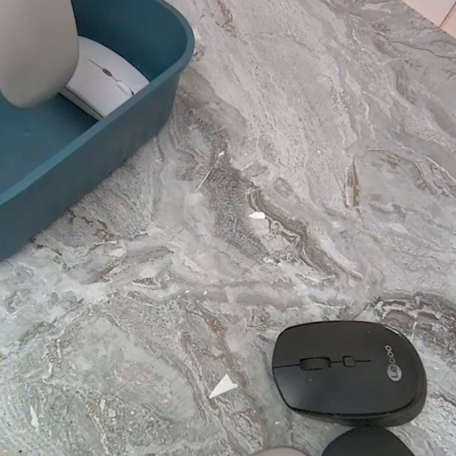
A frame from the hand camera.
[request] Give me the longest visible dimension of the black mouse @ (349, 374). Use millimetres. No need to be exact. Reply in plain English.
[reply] 90mm end to end.
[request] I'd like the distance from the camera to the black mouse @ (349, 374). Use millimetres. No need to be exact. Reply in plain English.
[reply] Depth: 261mm.
